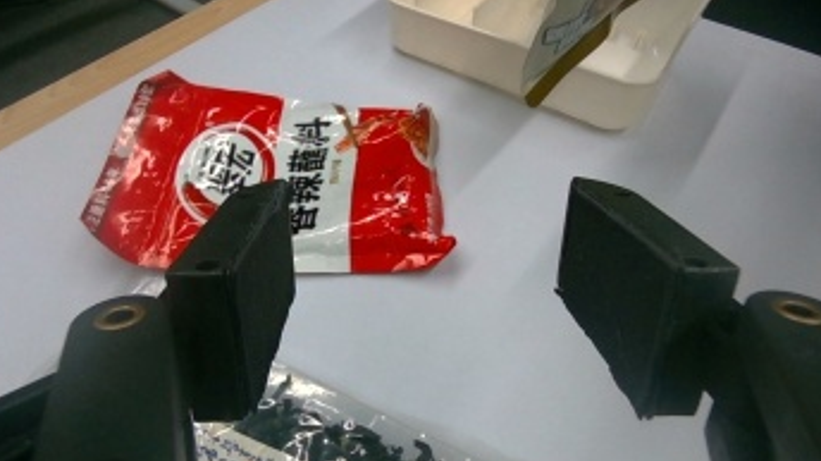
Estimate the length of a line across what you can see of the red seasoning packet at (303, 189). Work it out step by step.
Actual size ≈ 21.1 cm
Opposite edges: (106, 162), (439, 209)
Size in the image = √((439 - 106)² + (209 - 162)²) = 336 px
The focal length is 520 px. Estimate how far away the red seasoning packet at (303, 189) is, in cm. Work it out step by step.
Depth = focal length · actual size / size in the image = 520 · 21.1 / 336 = 32.7 cm
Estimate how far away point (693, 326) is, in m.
0.078
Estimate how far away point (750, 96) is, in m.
0.423
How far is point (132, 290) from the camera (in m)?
0.300
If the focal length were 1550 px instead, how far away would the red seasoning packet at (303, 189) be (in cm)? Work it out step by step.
Depth = focal length · actual size / size in the image = 1550 · 21.1 / 336 = 97.3 cm
